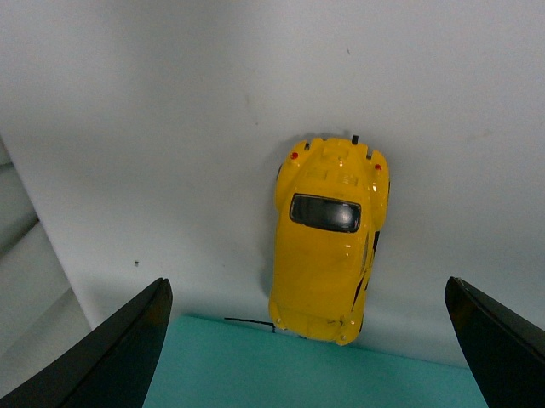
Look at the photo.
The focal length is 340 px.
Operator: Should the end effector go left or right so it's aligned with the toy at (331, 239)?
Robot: Right.
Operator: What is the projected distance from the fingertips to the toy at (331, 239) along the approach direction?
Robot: About 2.9 centimetres.
